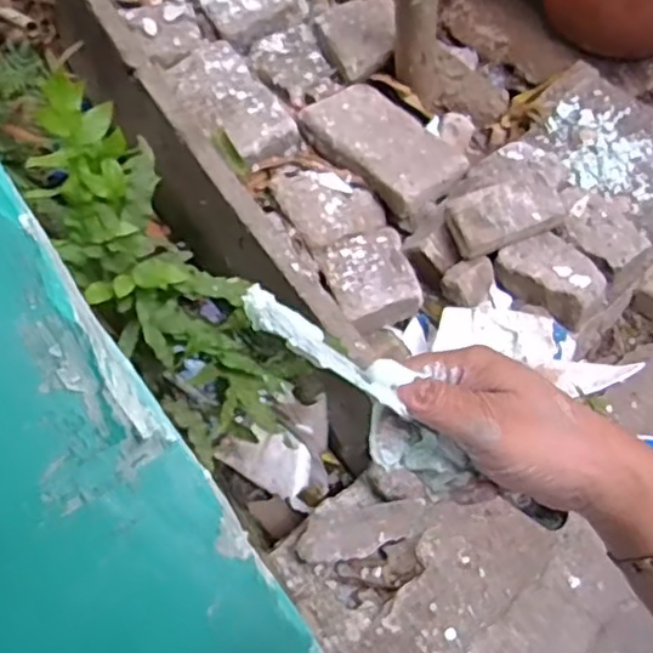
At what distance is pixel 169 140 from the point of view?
5.619 feet

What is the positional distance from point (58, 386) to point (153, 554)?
18.4 cm

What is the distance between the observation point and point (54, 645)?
0.408m

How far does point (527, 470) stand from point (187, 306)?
3.149ft

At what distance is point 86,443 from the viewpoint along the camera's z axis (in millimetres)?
297

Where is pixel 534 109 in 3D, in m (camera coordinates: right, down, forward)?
(0.514, -0.531, 1.776)

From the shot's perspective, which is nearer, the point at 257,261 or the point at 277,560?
the point at 277,560

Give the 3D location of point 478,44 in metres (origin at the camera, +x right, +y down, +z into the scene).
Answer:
(0.416, -0.760, 1.981)

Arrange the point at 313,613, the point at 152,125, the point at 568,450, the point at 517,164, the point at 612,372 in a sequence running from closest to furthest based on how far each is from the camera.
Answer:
the point at 568,450
the point at 313,613
the point at 612,372
the point at 517,164
the point at 152,125

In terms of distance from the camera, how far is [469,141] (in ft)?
5.756

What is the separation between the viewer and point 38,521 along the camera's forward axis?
31.6 centimetres

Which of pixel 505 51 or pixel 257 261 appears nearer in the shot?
pixel 257 261

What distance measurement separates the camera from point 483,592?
46.01 inches

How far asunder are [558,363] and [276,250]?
0.590 metres

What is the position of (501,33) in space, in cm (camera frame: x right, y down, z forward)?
(48.3, -79.8, 199.6)

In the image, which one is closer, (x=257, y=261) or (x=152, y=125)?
(x=257, y=261)

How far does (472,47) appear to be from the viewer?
198.3 cm

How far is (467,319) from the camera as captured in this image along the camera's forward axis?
140.2cm

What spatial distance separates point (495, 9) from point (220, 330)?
1.381m

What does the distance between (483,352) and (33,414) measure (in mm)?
187

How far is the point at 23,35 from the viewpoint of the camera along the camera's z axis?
6.517 ft

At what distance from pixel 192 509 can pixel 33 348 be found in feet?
0.616

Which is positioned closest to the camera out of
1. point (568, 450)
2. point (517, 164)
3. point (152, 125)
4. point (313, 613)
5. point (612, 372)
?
point (568, 450)
